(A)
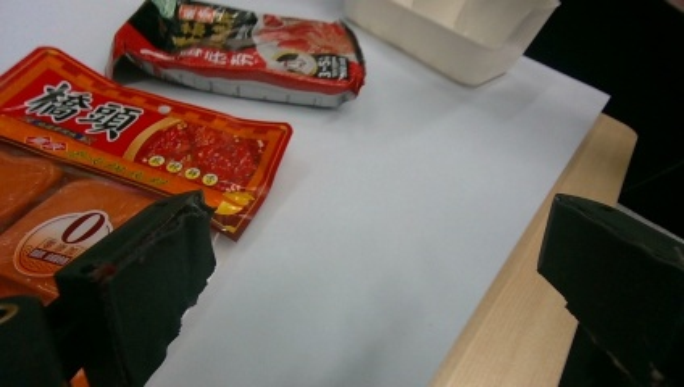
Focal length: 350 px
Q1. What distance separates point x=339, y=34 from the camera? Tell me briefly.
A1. Point x=339, y=34 is at a depth of 13.3 inches.

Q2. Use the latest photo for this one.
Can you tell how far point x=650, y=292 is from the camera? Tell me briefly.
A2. The range from the camera to point x=650, y=292 is 2.5 inches.

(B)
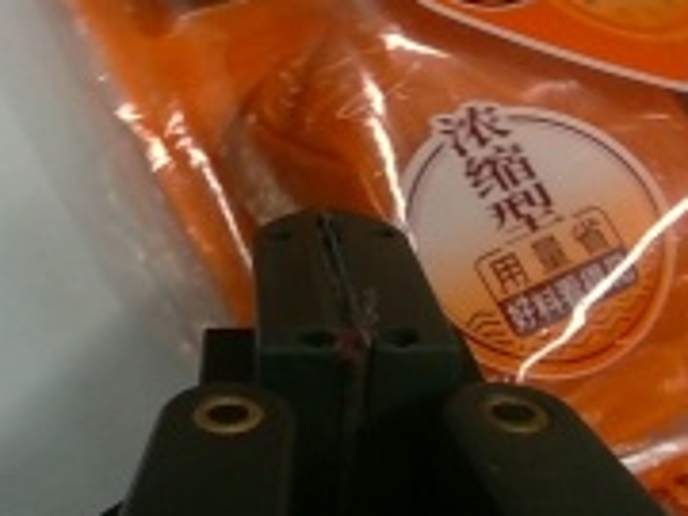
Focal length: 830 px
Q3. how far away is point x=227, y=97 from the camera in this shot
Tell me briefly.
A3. The distance between the lens and point x=227, y=97 is 4.1 inches.

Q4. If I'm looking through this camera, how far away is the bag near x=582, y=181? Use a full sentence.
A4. The bag near x=582, y=181 appears at a camera distance of 4.1 inches.

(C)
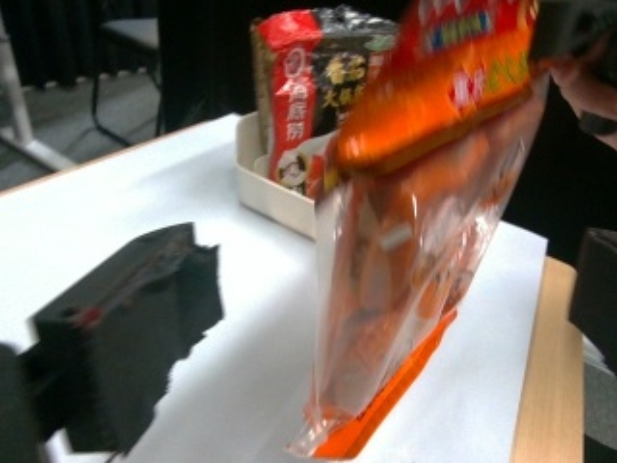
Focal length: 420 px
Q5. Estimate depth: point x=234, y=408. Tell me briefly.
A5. The image puts point x=234, y=408 at a depth of 11.1 inches.

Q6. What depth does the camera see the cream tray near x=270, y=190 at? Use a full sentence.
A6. The cream tray near x=270, y=190 has a depth from the camera of 16.9 inches.

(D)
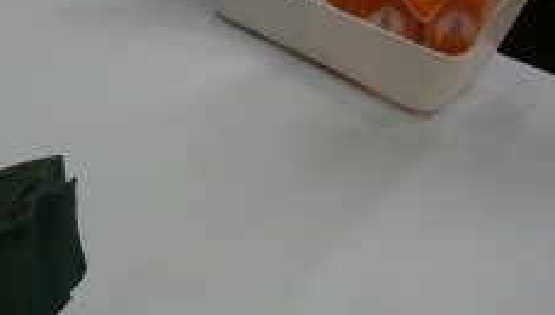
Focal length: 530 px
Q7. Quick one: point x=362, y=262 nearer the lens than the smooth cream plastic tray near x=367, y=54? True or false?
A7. True

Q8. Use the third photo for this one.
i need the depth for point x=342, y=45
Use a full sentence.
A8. From where the picture was taken, point x=342, y=45 is about 15.3 inches away.

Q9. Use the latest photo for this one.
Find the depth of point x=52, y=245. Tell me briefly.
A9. Point x=52, y=245 has a depth from the camera of 3.2 inches.

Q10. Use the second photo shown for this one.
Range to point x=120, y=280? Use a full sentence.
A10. From the look of it, point x=120, y=280 is 3.9 inches from the camera.

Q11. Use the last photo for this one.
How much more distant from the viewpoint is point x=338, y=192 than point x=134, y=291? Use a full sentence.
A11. The front-to-back separation from point x=134, y=291 back to point x=338, y=192 is 3.2 inches.

